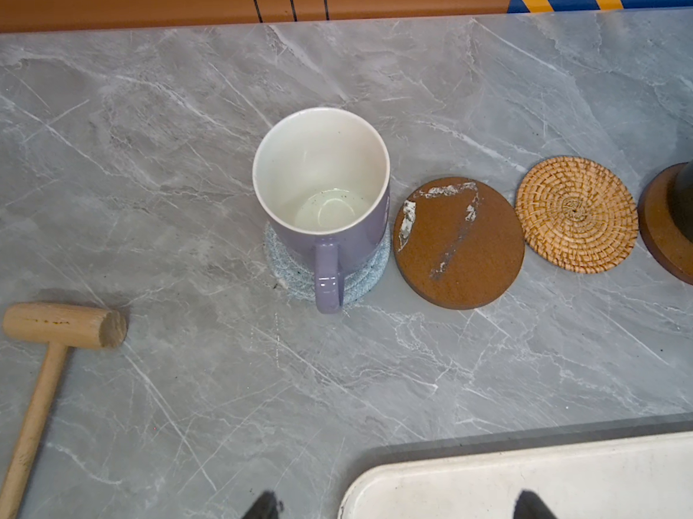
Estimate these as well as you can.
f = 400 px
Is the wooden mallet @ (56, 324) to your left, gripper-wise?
Yes.

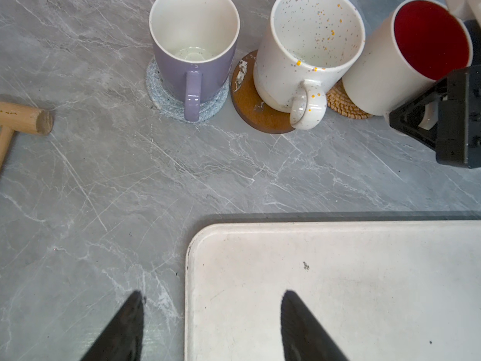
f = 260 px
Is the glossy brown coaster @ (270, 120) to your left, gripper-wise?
No.

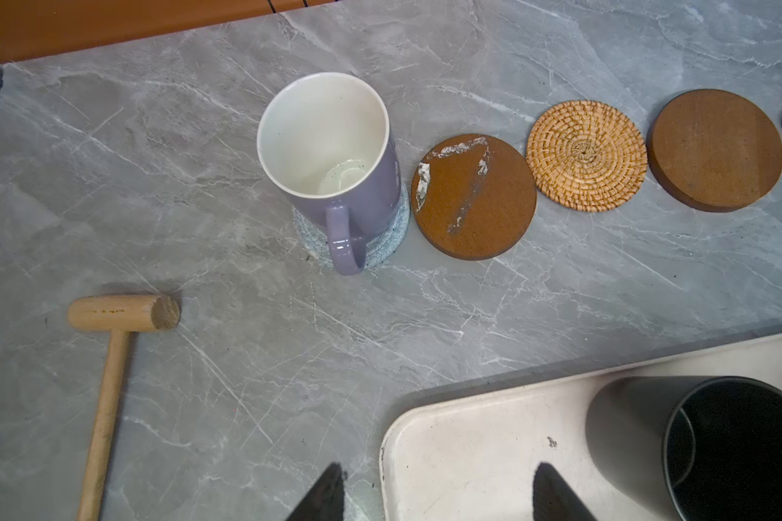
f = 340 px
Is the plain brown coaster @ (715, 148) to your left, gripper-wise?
No.

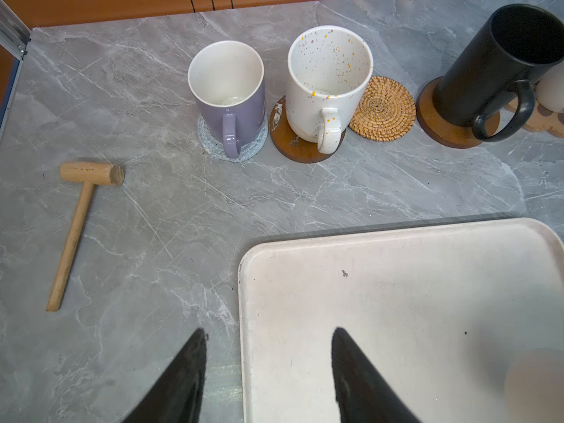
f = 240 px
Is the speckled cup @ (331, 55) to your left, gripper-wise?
No.

